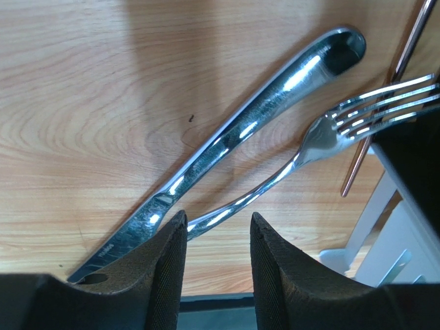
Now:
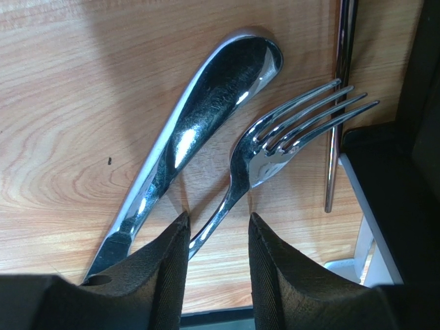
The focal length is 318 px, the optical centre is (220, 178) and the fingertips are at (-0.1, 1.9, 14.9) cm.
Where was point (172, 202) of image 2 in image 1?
[224, 169]
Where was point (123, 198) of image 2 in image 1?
[184, 159]
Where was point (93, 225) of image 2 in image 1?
[142, 183]
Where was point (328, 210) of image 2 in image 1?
[344, 196]
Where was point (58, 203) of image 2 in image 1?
[123, 154]
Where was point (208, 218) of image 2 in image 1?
[251, 189]
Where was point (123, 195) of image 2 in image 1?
[185, 156]
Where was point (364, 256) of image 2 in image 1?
[357, 247]
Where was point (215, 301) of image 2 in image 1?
[212, 284]
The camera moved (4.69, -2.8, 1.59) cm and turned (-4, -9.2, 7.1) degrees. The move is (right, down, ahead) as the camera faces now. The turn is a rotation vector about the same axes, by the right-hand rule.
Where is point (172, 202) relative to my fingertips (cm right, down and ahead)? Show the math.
Same point in image 1: (224, 169)
Lens distortion: small
Without the rotation = (224, 169) rotated by (4, 9.2, -7.1) degrees = (273, 143)
Shift in x = 273 − 172 = 101 px
Pixels from centre = 273 − 220 = 53 px
Depth = (focal length × move right − pixels from centre × move ahead) ÷ shift = (318 × 4.69 − 53 × 1.59) ÷ 101 = (1491.42 − 84.27) ÷ 101 = 1407.15 ÷ 101 = 13.9 cm
Right of the camera = (x − centre x) × depth ÷ focal length = (172 − 220) × 13.9 ÷ 318 = -2.1 cm
Down from the camera = (y − centre y) × depth ÷ focal length = (202 − 178) × 13.9 ÷ 318 = 1.0 cm
From the fingertips = (right, down, depth) − fingertips = (-2.1, 1.0, 13.9) − (-0.1, 1.9, 14.9) = (-2.0, -0.9, -1.0) cm
If I closed now, would that point be between the fingertips? maybe
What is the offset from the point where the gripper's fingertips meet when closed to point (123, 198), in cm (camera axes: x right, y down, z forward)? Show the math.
Same point in image 1: (184, 159)
Lens distortion: small
Without the rotation = (184, 159) rotated by (4, 9.2, -7.1) degrees = (232, 138)
Shift in x = 232 − 123 = 109 px
Pixels from centre = 232 − 220 = 12 px
Depth = (focal length × move right − pixels from centre × move ahead) ÷ shift = (318 × 4.69 − 12 × 1.59) ÷ 109 = (1491.42 − 19.08) ÷ 109 = 1472.34 ÷ 109 = 13.5 cm
Right of the camera = (x − centre x) × depth ÷ focal length = (123 − 220) × 13.5 ÷ 318 = -4.1 cm
Down from the camera = (y − centre y) × depth ÷ focal length = (198 − 178) × 13.5 ÷ 318 = 0.8 cm
From the fingertips = (right, down, depth) − fingertips = (-4.1, 0.8, 13.5) − (-0.1, 1.9, 14.9) = (-4.0, -1.1, -1.4) cm
If I closed now, would that point be between the fingertips? maybe
